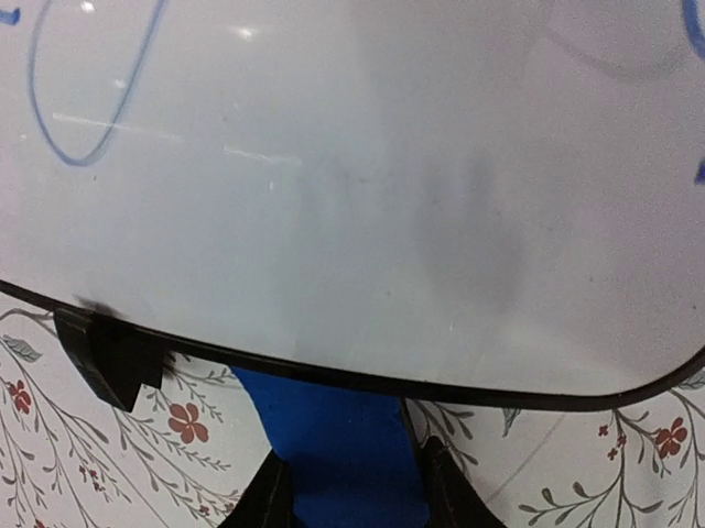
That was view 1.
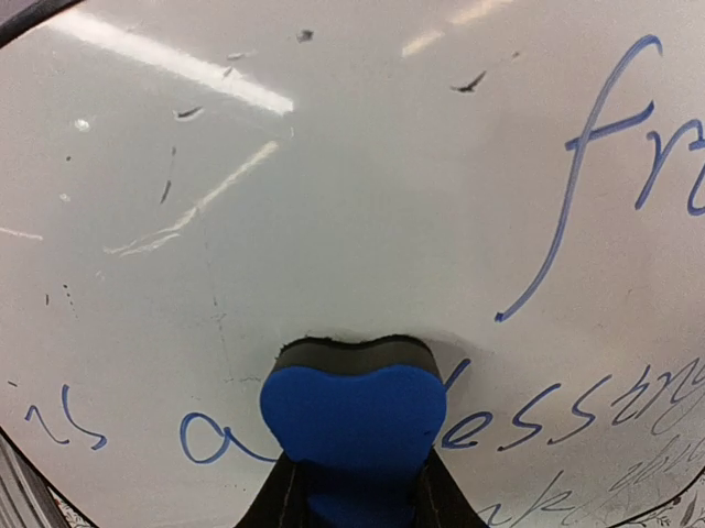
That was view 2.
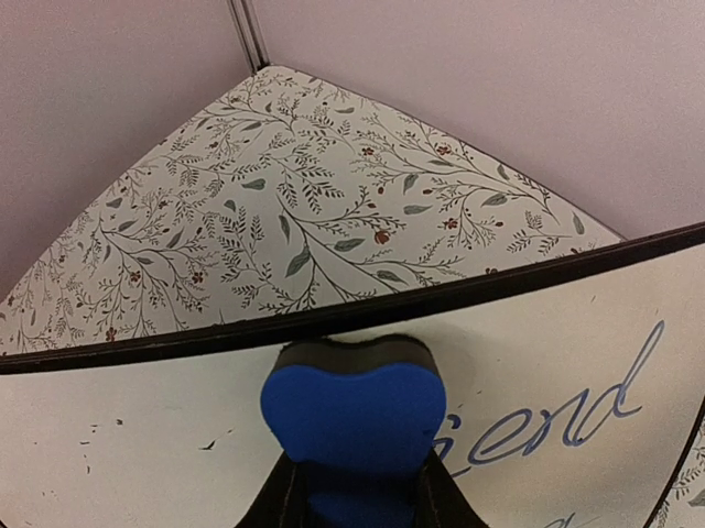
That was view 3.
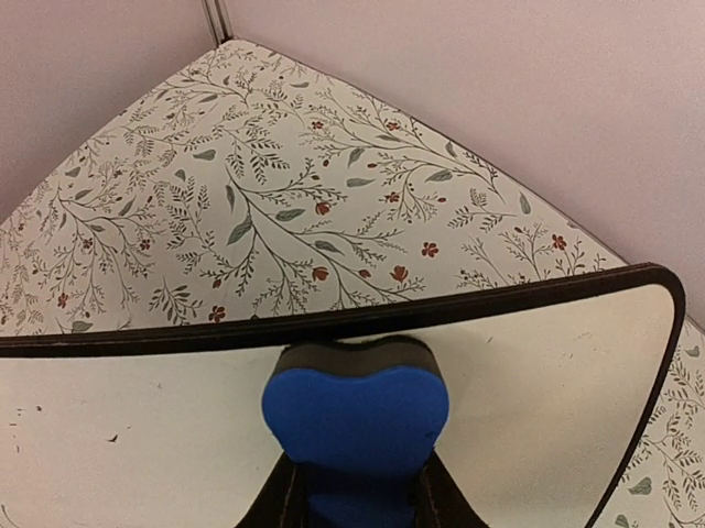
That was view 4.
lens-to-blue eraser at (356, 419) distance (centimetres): 7.1
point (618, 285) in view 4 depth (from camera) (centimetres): 8.9
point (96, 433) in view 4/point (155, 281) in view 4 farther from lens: point (155, 281) in view 4
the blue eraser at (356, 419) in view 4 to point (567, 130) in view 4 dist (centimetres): 36.7
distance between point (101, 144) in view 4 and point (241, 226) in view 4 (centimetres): 29.9
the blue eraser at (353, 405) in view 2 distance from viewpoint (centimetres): 7.2
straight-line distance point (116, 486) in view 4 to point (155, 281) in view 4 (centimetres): 28.0
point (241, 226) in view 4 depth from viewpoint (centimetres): 37.7
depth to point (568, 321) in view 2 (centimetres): 8.5
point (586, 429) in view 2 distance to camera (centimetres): 10.7
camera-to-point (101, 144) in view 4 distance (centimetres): 45.0
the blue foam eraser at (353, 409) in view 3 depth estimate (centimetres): 7.1
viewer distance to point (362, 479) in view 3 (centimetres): 7.4
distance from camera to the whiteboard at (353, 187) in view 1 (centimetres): 4.5
